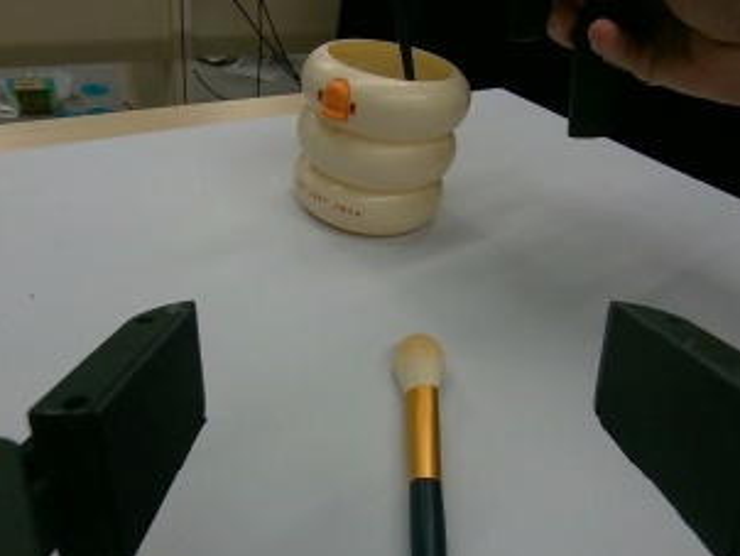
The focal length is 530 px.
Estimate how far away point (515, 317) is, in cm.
30.7
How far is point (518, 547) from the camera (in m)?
0.198
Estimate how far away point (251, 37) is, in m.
1.651
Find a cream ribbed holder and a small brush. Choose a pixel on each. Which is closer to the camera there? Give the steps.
Cream ribbed holder: at (378, 123), depth ≈ 29.2 cm
Small brush: at (420, 353), depth ≈ 24.9 cm
Depths: 24.9 < 29.2
Answer: small brush
